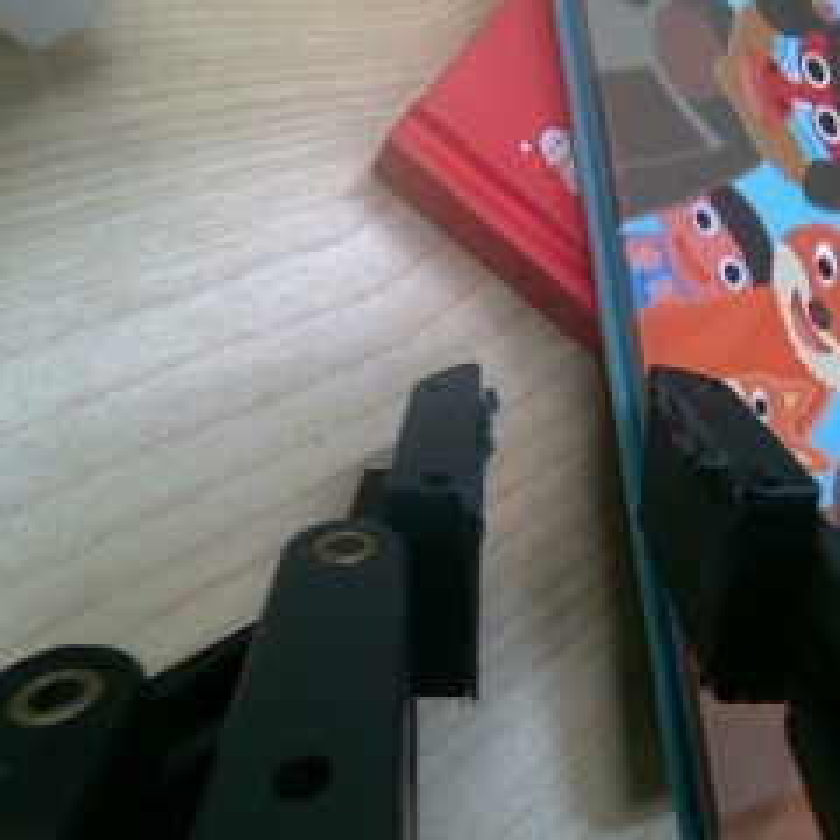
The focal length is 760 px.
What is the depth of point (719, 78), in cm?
12.4
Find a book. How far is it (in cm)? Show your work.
Pixel: (477, 148)
Opposite edges: (405, 198), (571, 173)
Span in the image = √((571 − 405)² + (198 − 173)²) = 168 px
Real span ≈ 2.7 cm
Distance from the camera = focal length × real span / span in the image = 760 × 2.7 / 168 = 12.2 cm
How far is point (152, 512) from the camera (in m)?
0.10
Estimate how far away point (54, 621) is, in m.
0.09
